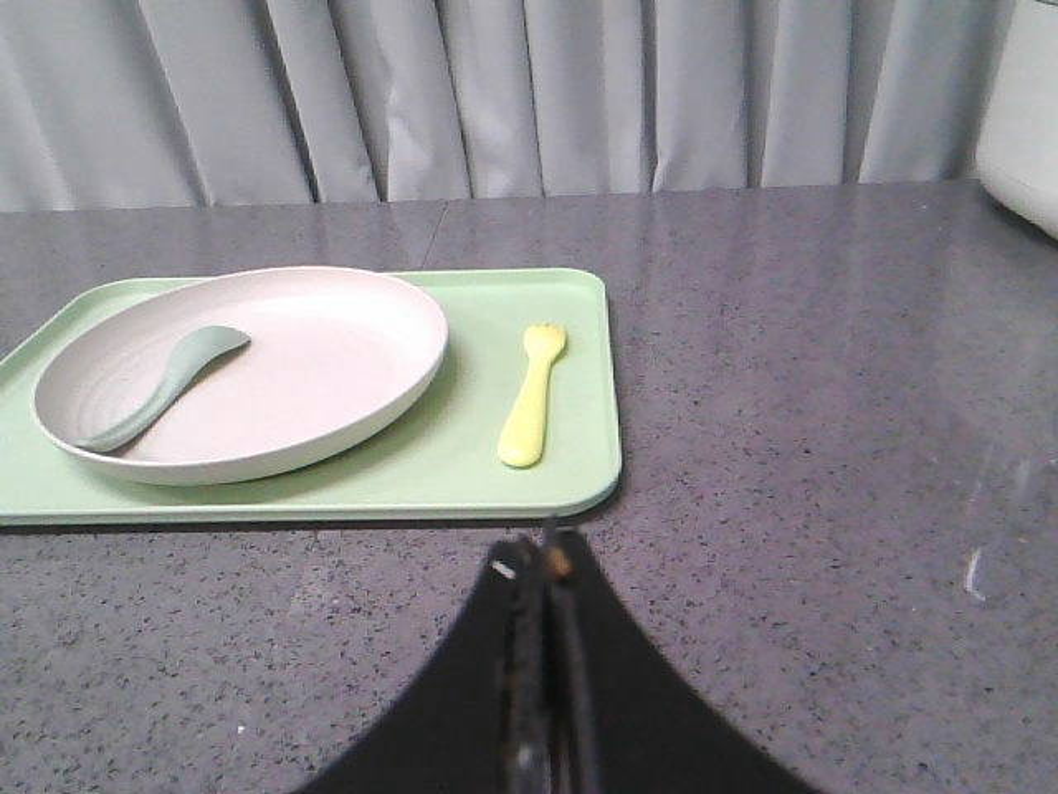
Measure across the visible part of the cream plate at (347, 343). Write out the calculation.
Real span ~ 21.6 cm
Edges: (37, 417), (447, 335)
Span in the image = sqrt((447 - 37)**2 + (417 - 335)**2) = 418 px
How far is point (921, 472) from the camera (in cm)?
39.2
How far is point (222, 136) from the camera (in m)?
0.762
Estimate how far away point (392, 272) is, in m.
0.605
